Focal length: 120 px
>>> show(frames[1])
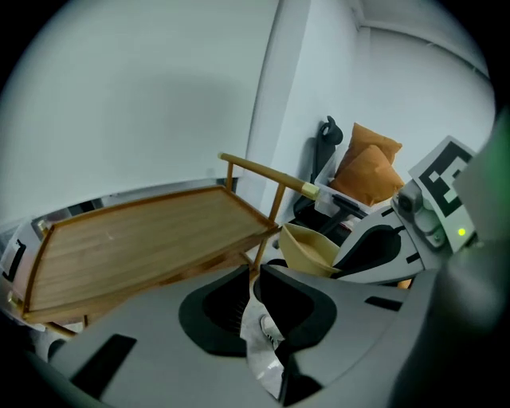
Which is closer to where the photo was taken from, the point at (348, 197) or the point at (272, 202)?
The point at (348, 197)

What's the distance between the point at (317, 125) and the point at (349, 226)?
31.3 inches

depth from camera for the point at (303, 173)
36.3 inches

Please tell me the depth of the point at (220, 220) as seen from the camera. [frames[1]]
12.2 inches

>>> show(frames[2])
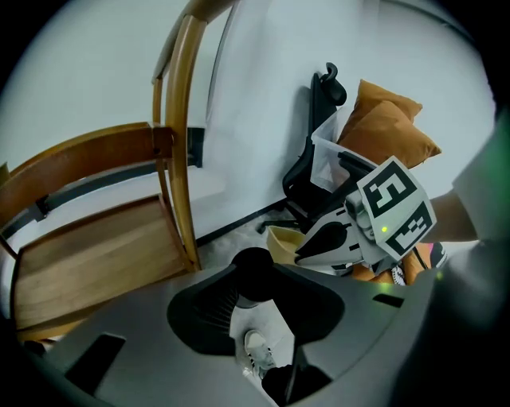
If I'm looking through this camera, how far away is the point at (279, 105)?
17.2 inches

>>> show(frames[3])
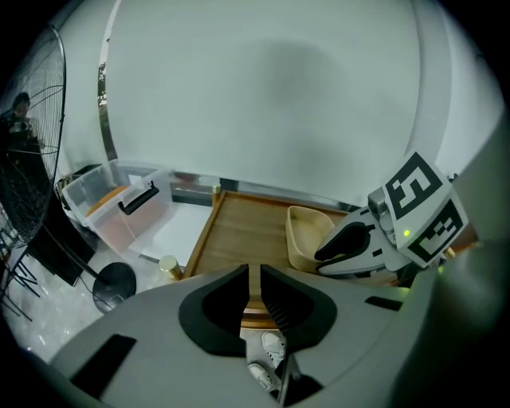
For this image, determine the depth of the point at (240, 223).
11.0 inches

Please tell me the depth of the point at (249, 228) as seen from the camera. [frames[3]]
10.7 inches

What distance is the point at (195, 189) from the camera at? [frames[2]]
18.8 inches

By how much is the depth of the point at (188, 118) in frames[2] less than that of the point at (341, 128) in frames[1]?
22.4 inches

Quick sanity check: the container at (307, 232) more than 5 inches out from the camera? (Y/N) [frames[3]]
Y

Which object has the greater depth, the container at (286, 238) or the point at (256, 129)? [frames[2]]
The point at (256, 129)

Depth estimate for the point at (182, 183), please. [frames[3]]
28.8 inches

